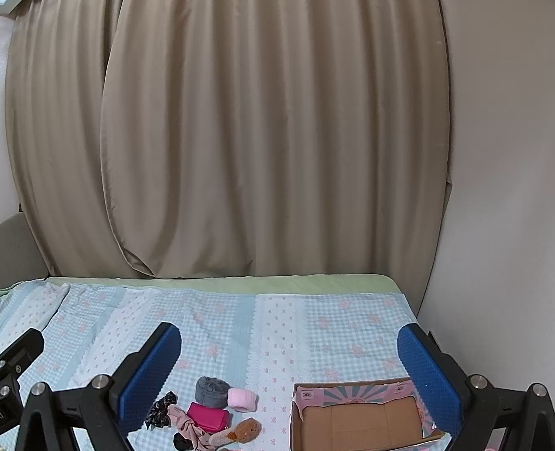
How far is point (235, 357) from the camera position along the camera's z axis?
65.2 cm

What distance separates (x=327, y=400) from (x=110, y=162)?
1.039 metres

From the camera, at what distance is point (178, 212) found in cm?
94.5

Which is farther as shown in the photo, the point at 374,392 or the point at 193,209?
the point at 193,209

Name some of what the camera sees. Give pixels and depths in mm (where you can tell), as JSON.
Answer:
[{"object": "wall", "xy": [517, 218]}, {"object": "bed", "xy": [329, 323], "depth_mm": 753}, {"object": "empty pink cardboard box", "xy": [354, 426], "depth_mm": 426}]

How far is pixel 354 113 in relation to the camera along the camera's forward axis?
77.3 centimetres

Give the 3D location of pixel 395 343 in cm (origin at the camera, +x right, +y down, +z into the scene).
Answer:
(34.7, 34.0, 64.5)

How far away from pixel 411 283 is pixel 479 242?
396 millimetres

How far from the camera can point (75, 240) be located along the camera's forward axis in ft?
3.132

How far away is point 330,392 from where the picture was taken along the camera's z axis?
46.5 cm

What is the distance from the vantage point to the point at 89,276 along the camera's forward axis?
104.2 cm

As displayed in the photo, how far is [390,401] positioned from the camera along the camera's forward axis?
0.466 metres

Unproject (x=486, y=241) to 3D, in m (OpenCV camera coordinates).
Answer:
(0.620, 0.029, 0.583)

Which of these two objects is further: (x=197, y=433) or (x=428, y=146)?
(x=428, y=146)

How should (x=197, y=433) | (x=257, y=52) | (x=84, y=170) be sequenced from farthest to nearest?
(x=84, y=170) → (x=257, y=52) → (x=197, y=433)

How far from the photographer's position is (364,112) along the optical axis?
75.6cm

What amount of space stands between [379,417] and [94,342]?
910 millimetres

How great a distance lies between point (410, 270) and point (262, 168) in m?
0.700
